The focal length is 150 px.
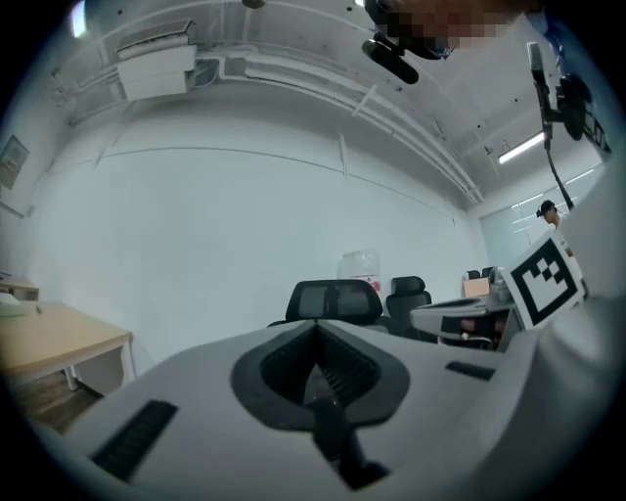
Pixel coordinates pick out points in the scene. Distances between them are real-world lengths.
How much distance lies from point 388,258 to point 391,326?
78.3 centimetres

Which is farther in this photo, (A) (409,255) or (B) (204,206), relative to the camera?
(A) (409,255)

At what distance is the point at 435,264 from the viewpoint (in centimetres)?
142.1

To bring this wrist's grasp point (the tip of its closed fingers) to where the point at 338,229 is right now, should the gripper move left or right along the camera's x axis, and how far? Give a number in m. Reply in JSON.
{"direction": "right", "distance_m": 0.167}

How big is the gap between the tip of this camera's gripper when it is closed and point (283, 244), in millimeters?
792

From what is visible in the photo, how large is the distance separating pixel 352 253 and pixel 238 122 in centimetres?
144.1

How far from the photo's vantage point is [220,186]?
80.9cm

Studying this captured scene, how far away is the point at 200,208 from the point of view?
2.418ft

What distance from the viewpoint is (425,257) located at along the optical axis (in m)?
1.363

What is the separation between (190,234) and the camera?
27.19 inches

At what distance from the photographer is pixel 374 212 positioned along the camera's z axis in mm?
1206

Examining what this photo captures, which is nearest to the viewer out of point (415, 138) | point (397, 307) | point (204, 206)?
point (204, 206)

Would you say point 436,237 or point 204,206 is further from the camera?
point 436,237

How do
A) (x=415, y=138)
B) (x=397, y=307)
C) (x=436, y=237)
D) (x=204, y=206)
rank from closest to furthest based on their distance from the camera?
(x=204, y=206) → (x=397, y=307) → (x=415, y=138) → (x=436, y=237)

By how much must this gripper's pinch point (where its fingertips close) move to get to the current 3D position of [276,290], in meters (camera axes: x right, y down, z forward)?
(-0.221, 0.170, 0.690)

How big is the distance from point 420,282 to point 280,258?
1120 mm

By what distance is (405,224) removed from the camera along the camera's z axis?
134.0 cm

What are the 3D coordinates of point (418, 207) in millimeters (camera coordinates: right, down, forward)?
(1243, -510, 1523)

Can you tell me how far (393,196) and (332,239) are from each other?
0.942 meters

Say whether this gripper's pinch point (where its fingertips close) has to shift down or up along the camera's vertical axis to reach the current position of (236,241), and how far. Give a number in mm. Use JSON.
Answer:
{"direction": "up", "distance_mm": 106}

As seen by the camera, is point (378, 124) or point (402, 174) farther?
point (402, 174)

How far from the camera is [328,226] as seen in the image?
3.314 feet

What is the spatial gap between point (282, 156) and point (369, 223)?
0.877 metres

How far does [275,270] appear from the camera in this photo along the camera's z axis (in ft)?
2.699

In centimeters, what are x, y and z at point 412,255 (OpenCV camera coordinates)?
(94.7, 5.3, 127.7)

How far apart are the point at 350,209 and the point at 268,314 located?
932 mm

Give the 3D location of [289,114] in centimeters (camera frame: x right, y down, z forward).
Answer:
(-25.6, -138.0, 118.0)
